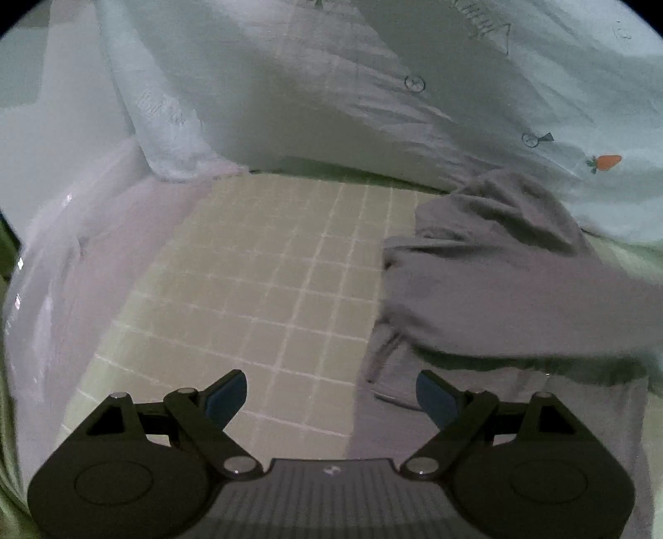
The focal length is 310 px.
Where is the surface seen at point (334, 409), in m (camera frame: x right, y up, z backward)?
(0.001, -0.091, -0.255)

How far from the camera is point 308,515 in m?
0.046

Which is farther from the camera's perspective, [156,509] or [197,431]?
[197,431]

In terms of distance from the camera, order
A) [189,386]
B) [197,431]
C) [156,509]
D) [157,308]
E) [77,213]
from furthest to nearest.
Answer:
[77,213]
[157,308]
[189,386]
[197,431]
[156,509]

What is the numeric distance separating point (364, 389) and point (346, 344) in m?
0.050

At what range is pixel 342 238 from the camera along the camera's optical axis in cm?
39.0

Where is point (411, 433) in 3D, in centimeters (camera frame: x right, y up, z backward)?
(6.4, -10.7, -23.6)

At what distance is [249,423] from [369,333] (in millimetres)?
140

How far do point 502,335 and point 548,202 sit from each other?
0.765ft

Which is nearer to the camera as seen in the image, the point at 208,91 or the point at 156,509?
the point at 156,509

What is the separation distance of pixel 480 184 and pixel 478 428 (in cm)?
39.3

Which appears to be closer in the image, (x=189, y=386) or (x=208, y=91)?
(x=189, y=386)

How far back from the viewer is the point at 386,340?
286 mm

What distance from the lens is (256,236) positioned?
39.6 cm

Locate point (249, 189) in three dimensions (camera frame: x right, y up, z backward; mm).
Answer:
(-135, 183, -471)

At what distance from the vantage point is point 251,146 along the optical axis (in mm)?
460

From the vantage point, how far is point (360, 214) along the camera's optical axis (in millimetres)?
422

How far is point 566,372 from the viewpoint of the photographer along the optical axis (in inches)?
10.22

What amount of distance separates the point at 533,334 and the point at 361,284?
0.196 m

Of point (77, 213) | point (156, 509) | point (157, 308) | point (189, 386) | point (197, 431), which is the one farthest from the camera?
point (77, 213)

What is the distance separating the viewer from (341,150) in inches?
17.27

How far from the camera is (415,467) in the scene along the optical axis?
0.059m

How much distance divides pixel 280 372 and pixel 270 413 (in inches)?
1.57
